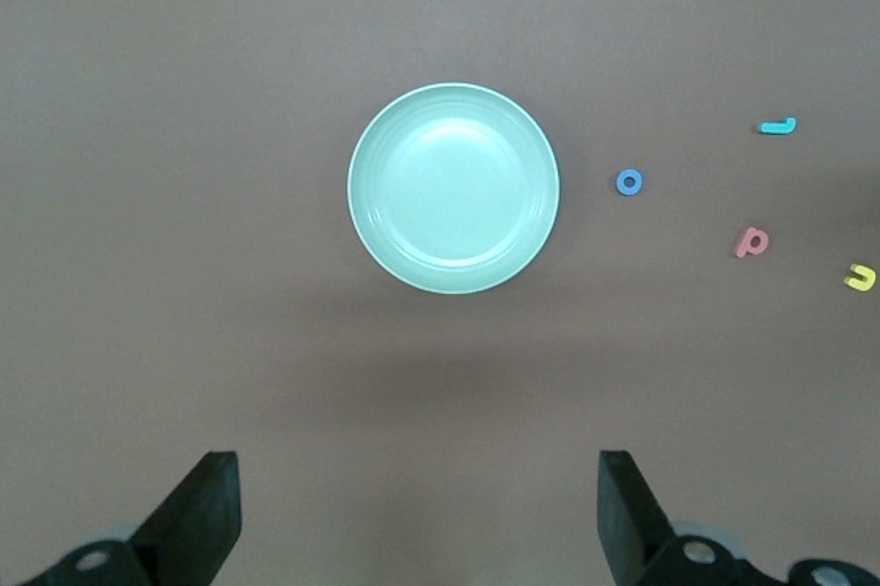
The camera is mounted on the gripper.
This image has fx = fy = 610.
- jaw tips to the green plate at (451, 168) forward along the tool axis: 43 cm
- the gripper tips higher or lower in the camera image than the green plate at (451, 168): lower
